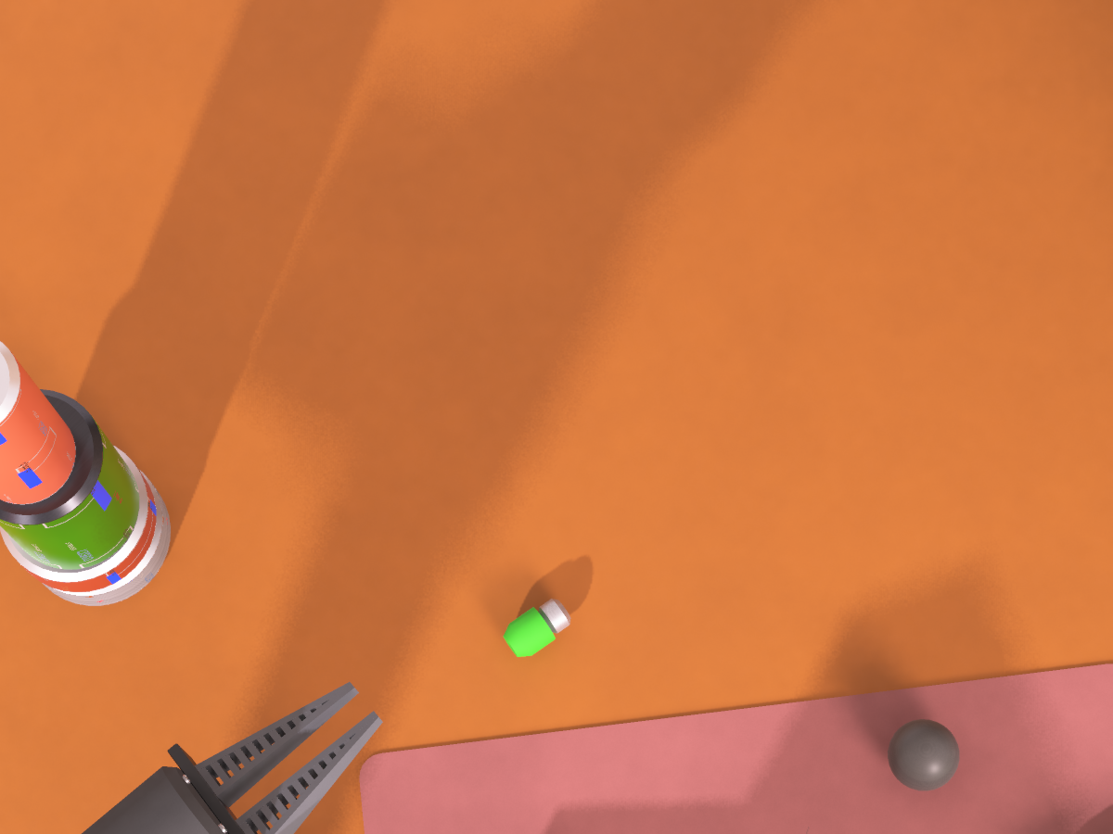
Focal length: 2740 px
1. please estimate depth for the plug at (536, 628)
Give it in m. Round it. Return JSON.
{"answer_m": 1.6}
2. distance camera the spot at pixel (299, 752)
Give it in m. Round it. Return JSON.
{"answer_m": 1.6}
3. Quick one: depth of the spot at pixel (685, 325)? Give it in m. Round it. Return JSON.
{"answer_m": 1.6}
